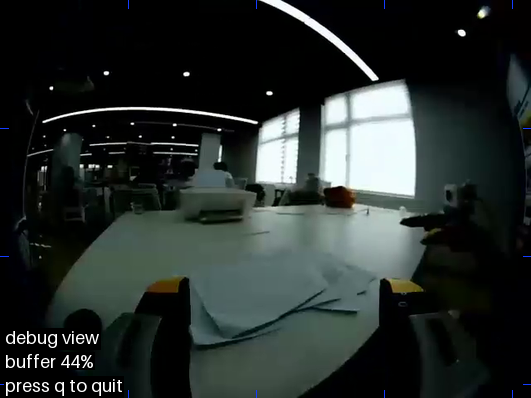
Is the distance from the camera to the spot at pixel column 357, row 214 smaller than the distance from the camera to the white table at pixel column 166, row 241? no
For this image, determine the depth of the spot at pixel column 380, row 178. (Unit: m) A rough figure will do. 2.3 m
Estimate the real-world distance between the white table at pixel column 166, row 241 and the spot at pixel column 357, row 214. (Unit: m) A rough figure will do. 1.3 m
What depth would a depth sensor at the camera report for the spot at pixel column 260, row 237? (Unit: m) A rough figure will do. 0.7 m
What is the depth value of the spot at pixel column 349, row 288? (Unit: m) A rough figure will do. 0.3 m
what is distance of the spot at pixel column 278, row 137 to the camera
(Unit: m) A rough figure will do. 4.1 m
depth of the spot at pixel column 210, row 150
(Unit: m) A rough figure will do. 5.3 m
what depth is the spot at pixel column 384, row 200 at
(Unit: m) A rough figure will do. 2.2 m
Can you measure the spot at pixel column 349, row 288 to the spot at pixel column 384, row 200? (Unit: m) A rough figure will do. 2.3 m
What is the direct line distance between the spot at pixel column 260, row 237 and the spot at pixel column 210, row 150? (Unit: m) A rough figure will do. 5.5 m
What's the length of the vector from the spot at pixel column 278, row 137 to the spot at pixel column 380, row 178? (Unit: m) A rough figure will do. 2.7 m
